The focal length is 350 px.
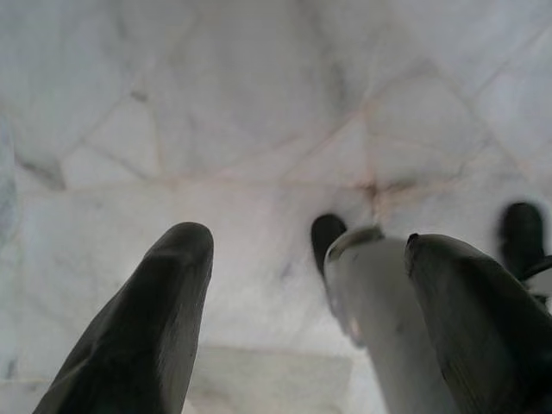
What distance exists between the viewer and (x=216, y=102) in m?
0.633

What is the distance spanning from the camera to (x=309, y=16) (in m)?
0.615

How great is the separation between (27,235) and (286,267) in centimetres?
50.8

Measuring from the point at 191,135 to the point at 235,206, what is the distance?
152mm

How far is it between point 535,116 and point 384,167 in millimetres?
273

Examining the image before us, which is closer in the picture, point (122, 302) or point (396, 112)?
point (122, 302)

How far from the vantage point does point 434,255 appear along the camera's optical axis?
8.7 cm

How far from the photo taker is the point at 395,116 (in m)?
0.616

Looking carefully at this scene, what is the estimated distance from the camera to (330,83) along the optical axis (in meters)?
0.619

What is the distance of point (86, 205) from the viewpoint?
66.2cm

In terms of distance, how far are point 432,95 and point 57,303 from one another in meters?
0.802

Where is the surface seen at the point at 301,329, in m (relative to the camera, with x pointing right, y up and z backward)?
(0.042, -0.228, -0.650)

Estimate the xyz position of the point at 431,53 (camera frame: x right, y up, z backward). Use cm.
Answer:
(26.7, 26.9, -60.8)

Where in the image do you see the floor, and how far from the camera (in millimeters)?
(216, 129), 635 millimeters

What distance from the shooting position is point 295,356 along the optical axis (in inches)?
25.74

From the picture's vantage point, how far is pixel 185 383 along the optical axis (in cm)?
7.4
